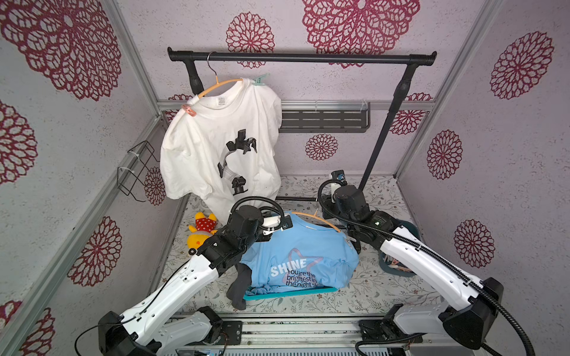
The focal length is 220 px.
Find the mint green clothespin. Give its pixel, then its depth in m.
(257, 82), 0.683 m
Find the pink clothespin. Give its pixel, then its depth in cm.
(189, 111), 58.1 cm
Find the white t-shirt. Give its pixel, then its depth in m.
(219, 151), 0.737 m
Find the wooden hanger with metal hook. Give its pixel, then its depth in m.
(218, 83), 0.612 m
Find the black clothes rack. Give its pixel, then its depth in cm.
(189, 57), 55.7 cm
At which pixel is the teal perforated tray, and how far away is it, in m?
(271, 295), 0.767 m
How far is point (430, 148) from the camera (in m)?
1.02
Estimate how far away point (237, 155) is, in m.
0.79
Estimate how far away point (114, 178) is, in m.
0.71
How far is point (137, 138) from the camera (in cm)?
84.5
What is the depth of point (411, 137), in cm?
109.5
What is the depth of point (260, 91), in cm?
72.4
